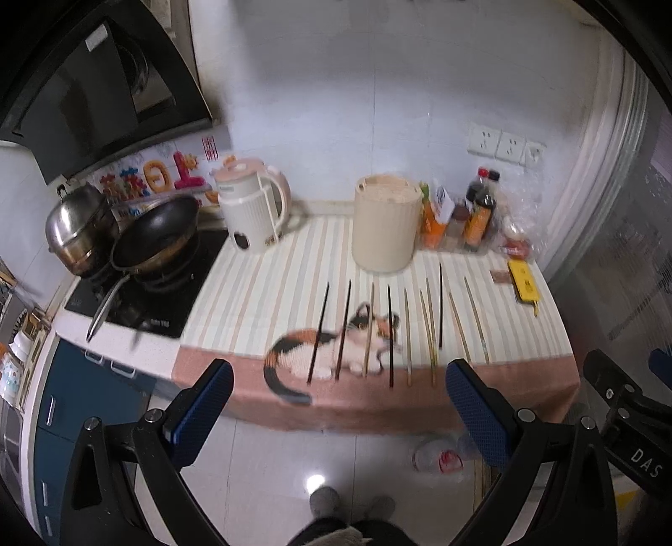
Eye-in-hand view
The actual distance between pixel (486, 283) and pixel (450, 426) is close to 365 millimetres.
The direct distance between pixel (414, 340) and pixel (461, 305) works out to 157 millimetres.
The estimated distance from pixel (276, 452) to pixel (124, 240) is 1036 millimetres.
